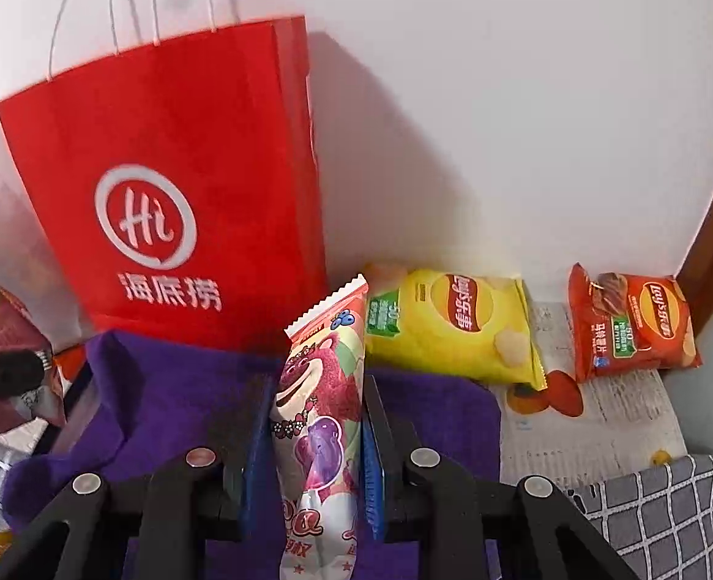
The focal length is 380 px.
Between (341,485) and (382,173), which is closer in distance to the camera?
(341,485)

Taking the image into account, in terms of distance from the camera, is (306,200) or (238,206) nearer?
(238,206)

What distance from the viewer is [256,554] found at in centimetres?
19.9

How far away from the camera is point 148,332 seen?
0.993ft

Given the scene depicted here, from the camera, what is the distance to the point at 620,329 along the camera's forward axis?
31.2 cm

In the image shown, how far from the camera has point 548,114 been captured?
0.878 feet

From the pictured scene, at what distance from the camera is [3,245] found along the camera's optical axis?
23.1cm

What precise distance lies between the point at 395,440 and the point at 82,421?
30.7 centimetres

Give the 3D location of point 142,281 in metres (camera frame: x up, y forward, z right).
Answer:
(0.007, 0.266, -0.169)

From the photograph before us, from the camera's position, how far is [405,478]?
7.5cm

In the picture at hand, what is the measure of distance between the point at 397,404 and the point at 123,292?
0.803 ft

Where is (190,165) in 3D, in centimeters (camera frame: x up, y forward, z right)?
(7.4, 19.9, -9.6)

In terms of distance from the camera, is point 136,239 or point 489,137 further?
point 489,137

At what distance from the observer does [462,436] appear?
0.25 metres

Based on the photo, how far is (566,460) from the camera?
256mm

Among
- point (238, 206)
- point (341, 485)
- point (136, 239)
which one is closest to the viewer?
point (341, 485)

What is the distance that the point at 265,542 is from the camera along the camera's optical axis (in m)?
0.21

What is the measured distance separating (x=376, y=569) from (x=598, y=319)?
0.30 metres

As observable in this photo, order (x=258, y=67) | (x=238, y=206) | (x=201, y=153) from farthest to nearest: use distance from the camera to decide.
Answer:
(x=238, y=206), (x=201, y=153), (x=258, y=67)

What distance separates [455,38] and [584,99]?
0.413 feet

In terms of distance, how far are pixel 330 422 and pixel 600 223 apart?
0.37 m

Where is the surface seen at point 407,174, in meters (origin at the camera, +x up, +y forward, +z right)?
(0.100, 0.317, 0.046)
